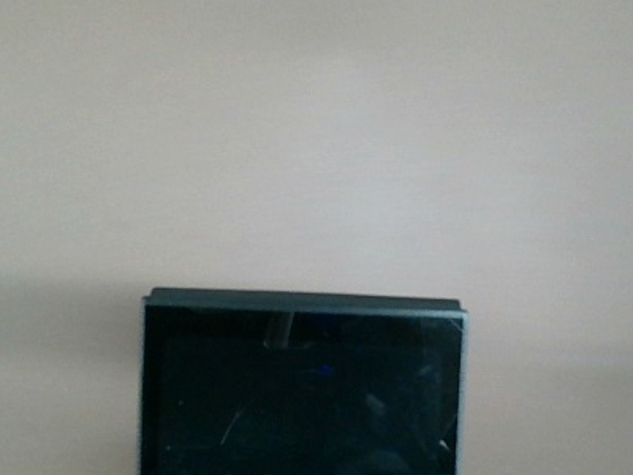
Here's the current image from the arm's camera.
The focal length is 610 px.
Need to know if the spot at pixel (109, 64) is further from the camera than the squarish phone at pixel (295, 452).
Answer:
Yes.
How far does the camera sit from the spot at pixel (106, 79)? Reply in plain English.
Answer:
Somewhere near 28.2 centimeters.
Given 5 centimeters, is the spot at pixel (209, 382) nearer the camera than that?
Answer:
No.
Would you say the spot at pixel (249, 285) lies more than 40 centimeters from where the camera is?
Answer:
No.
